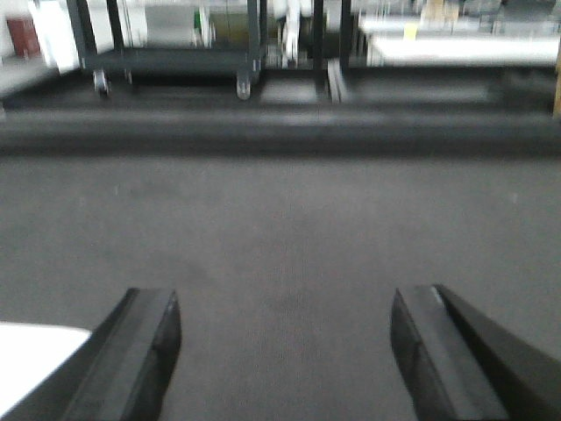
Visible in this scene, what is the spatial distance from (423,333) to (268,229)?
0.605 metres

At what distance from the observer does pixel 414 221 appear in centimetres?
70.9

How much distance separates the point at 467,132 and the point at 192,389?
73.5 centimetres

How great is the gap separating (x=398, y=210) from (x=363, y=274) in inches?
7.39

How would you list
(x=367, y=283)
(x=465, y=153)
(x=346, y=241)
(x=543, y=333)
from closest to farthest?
1. (x=543, y=333)
2. (x=367, y=283)
3. (x=346, y=241)
4. (x=465, y=153)

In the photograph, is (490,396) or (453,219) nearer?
(490,396)

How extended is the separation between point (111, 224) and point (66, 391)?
69.1cm

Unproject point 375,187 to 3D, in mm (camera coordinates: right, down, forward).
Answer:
(179, -17, 812)

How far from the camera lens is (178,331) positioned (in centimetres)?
11.5

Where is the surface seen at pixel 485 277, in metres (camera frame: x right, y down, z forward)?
(0.275, 0.109, 0.587)

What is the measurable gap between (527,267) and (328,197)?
325 mm

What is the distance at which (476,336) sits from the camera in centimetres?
9.0

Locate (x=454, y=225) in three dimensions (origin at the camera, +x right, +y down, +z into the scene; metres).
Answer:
(0.278, 0.047, 0.697)

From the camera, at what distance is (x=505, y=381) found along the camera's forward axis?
0.254 feet

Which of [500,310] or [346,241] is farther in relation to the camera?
[346,241]

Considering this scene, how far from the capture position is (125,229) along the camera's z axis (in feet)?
2.327

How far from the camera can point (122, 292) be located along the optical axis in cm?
57.3

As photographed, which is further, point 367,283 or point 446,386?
point 367,283

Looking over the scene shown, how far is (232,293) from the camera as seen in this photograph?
1.868 ft

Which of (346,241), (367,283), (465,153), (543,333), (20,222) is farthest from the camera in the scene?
(465,153)

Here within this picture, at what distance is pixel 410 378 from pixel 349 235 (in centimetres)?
58.4

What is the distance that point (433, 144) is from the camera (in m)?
0.916

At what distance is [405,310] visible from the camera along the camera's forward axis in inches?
4.04
